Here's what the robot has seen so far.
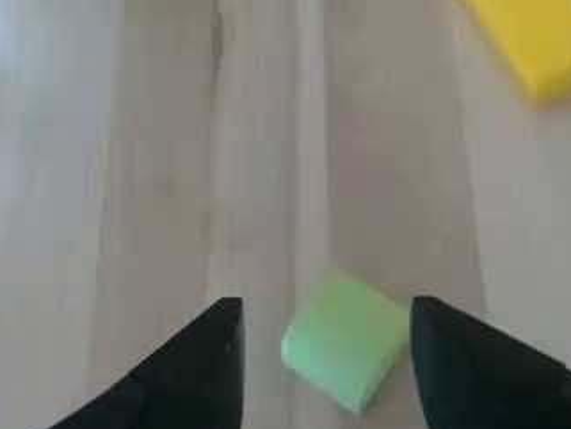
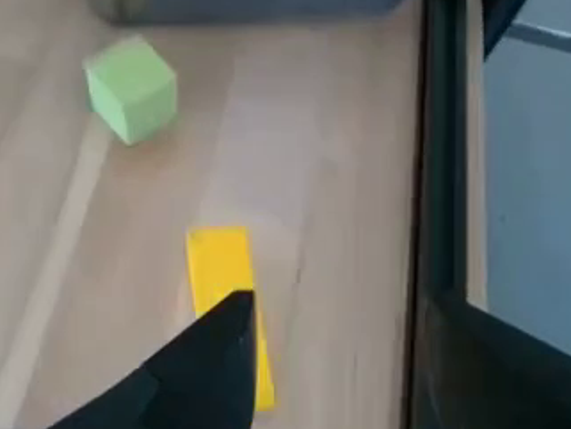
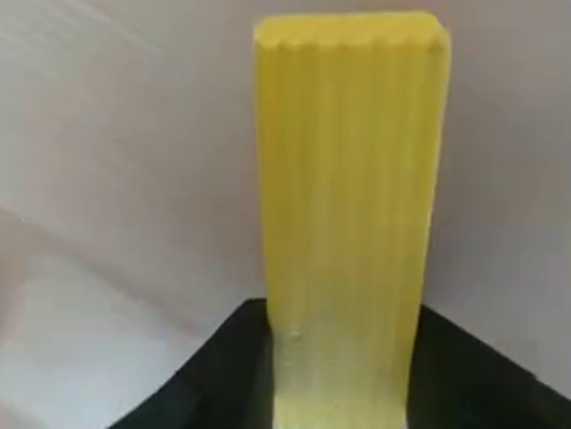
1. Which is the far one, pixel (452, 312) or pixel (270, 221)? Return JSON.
{"value": "pixel (452, 312)"}
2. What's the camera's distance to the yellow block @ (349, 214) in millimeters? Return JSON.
{"value_mm": 87}
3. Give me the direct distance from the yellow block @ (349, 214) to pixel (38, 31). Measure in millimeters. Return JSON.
{"value_mm": 67}
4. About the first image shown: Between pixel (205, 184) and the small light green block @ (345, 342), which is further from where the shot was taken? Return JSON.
{"value": "pixel (205, 184)"}
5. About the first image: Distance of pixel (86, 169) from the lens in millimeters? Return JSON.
{"value_mm": 246}
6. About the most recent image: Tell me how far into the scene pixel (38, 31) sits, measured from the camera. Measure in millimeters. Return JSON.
{"value_mm": 106}
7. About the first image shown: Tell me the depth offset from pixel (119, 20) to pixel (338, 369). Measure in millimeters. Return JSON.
{"value_mm": -92}
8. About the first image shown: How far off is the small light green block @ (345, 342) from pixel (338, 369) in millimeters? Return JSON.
{"value_mm": 8}
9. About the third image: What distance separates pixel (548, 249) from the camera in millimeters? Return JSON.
{"value_mm": 114}
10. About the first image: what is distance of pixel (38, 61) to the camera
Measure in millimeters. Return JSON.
{"value_mm": 278}
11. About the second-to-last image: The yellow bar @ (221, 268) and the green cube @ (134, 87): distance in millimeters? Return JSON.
{"value_mm": 87}
